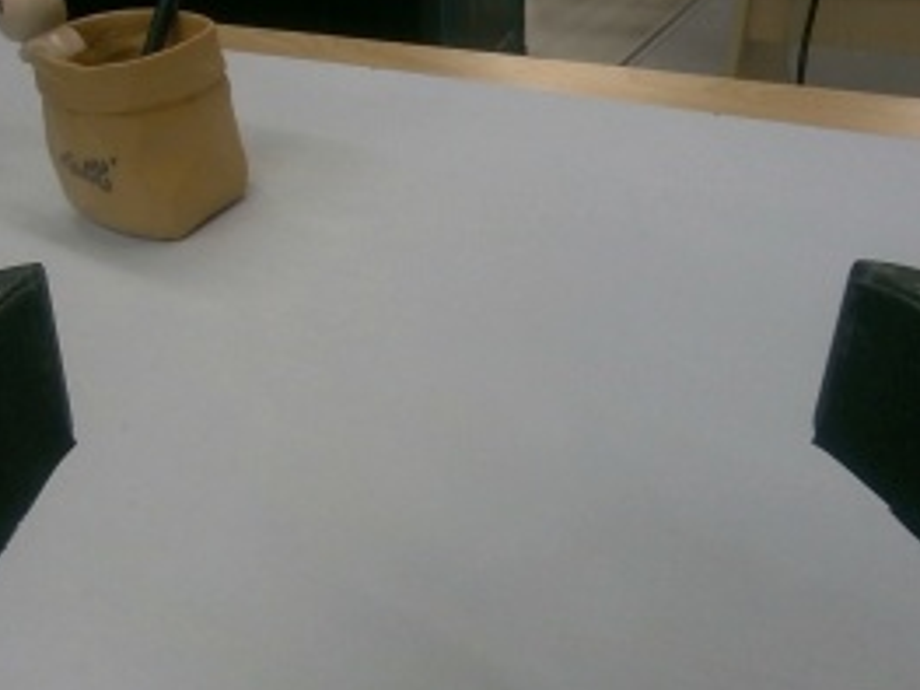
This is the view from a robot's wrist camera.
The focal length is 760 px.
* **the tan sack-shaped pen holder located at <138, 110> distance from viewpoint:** 28.8 centimetres
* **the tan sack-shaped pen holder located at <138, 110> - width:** 7.5 centimetres
